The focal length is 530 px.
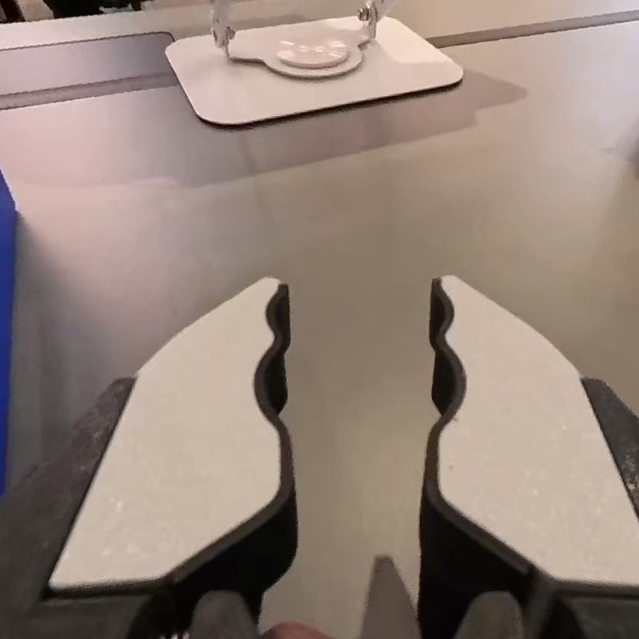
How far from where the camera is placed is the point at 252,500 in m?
0.072

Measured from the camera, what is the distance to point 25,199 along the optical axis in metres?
0.335

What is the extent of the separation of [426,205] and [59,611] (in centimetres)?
29.4

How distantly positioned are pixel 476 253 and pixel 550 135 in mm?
154

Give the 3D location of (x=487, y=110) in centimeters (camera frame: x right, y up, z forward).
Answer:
(13.4, 16.3, 40.1)

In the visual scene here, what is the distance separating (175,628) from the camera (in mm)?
66

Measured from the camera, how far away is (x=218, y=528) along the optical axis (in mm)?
69

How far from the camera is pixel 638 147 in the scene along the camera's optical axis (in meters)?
0.360

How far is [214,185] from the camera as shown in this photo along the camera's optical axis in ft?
1.121

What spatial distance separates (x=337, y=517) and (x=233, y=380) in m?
0.119

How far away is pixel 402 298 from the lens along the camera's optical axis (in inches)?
10.52

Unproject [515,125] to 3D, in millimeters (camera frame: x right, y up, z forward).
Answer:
(150, 146, 384)

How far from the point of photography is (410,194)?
32.9 centimetres

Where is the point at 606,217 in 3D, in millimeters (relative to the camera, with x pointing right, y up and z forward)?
(177, 63, 306)

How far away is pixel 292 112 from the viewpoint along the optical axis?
395 millimetres
